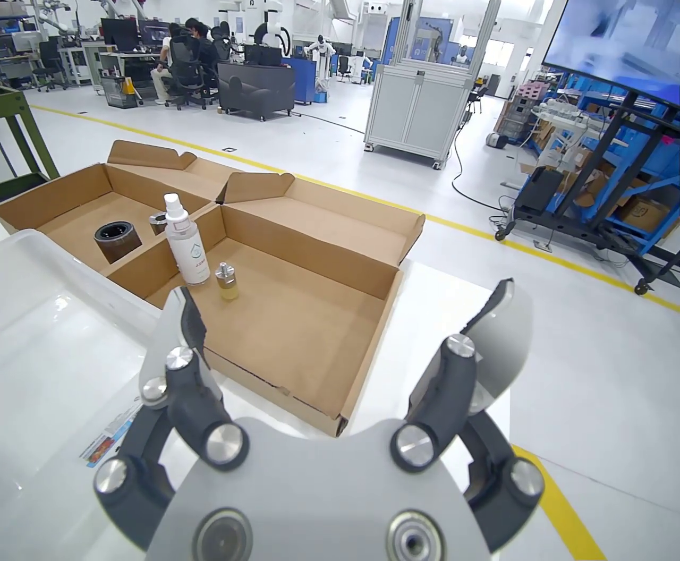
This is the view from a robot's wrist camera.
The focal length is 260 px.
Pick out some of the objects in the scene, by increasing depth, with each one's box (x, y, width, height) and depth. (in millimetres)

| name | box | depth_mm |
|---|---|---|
| white spray bottle | [164, 193, 46, 92] | 324 |
| small metal cylinder | [94, 221, 48, 43] | 343 |
| small metal cylinder | [149, 212, 18, 23] | 410 |
| open cardboard box | [101, 158, 323, 278] | 427 |
| open cardboard box | [0, 141, 228, 130] | 514 |
| flat screen monitor | [101, 19, 38, 33] | 3441 |
| flat screen monitor | [139, 20, 31, 26] | 3650 |
| black office chair | [162, 33, 45, 77] | 3680 |
| black office chair | [337, 55, 13, 27] | 6251 |

